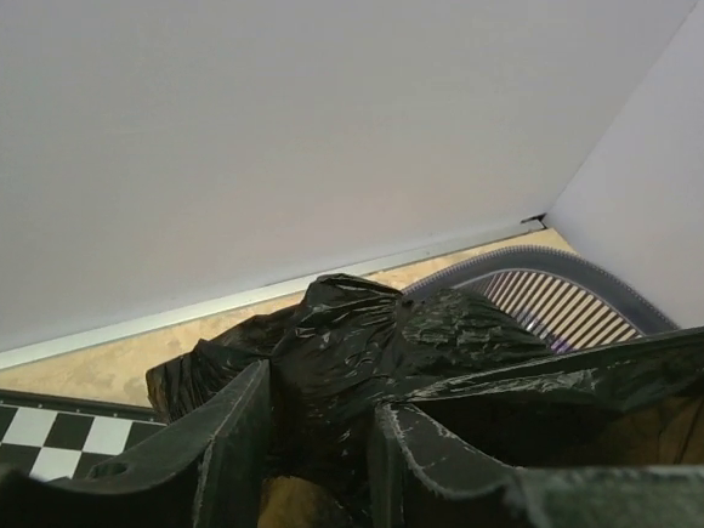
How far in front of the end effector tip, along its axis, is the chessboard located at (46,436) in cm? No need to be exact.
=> around 12 centimetres
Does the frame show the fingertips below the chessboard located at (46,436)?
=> no
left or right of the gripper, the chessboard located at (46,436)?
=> left
